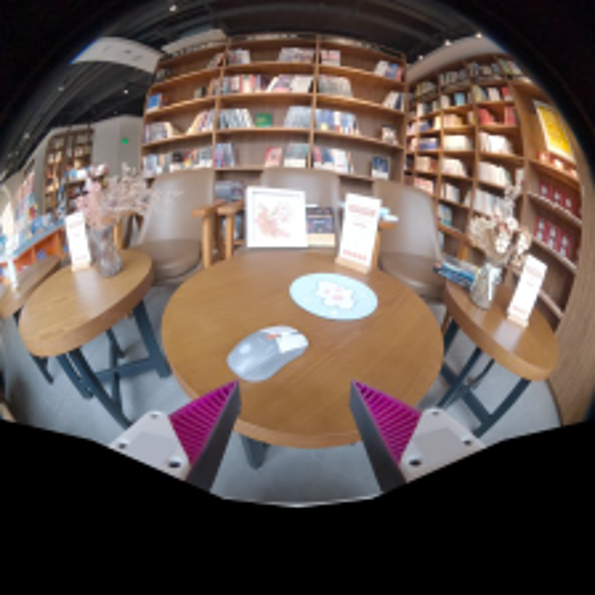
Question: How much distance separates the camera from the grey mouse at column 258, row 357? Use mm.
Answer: 301

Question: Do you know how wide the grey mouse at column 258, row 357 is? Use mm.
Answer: 62

